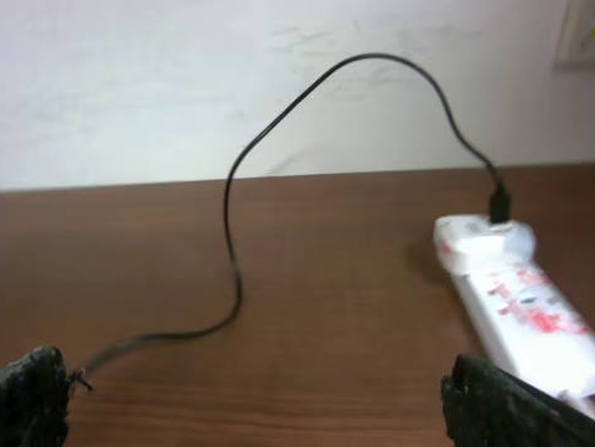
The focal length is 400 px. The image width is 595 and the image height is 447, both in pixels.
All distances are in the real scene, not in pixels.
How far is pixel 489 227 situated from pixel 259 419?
24.3 centimetres

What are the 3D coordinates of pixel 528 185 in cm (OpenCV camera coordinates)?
(30.6, -5.0, 56.3)

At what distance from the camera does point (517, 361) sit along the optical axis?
0.278m

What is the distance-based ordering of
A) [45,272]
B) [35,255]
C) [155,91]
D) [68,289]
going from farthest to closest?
[155,91]
[35,255]
[45,272]
[68,289]

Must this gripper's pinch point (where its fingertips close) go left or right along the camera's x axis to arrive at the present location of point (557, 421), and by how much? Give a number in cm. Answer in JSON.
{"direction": "right", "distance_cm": 4.9}

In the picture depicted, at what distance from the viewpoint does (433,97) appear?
56.9 cm

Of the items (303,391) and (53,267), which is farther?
(53,267)

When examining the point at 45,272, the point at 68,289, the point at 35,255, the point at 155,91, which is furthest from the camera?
the point at 155,91

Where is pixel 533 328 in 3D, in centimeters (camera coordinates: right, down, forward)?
(16.6, 7.4, 29.9)

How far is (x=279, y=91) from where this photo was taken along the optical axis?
0.561m

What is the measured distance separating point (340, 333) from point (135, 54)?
456mm

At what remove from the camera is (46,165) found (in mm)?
612

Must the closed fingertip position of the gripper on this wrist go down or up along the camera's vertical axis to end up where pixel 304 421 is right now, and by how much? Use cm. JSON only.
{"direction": "down", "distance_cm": 9.7}

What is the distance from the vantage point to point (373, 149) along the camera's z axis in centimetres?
60.7

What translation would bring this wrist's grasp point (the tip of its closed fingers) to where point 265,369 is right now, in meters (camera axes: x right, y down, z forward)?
(-0.016, 0.076, 0.211)

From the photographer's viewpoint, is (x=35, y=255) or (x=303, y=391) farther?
(x=35, y=255)

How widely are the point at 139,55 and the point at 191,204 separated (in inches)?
8.51

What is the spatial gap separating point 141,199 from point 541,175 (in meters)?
0.567

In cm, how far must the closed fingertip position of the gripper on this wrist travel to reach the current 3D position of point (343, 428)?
19.9

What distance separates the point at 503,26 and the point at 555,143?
0.623ft

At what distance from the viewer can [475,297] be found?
0.337 meters

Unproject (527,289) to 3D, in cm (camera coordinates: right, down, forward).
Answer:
(18.0, 5.2, 33.4)

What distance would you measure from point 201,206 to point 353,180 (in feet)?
0.733

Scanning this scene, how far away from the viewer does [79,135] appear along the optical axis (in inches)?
23.15

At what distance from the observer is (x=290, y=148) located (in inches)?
23.77

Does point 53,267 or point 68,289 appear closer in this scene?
point 68,289

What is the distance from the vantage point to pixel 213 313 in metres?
0.360
